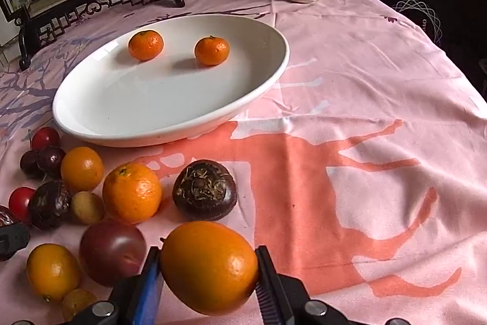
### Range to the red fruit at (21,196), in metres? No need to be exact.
Approximately 0.19 metres.

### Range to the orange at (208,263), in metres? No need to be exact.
Approximately 0.10 metres.

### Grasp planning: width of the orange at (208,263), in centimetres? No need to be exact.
That'd be about 4 centimetres.

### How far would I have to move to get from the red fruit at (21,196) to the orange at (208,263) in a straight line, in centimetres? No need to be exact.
Just about 18 centimetres.

